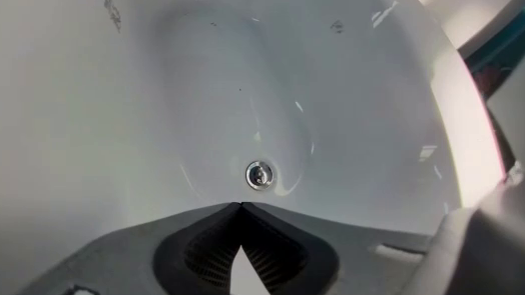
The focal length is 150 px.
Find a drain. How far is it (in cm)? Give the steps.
Pixel: (260, 175)
Edges: (259, 161), (259, 190)
Span in the image = 190 - 161 = 29 px
Actual span ≈ 6.8 cm
Distance from the camera = focal length * actual span / span in the image = 150 * 6.8 / 29 = 35.2 cm
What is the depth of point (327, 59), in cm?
35.7
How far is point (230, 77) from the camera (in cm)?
41.7
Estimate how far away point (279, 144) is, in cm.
38.0
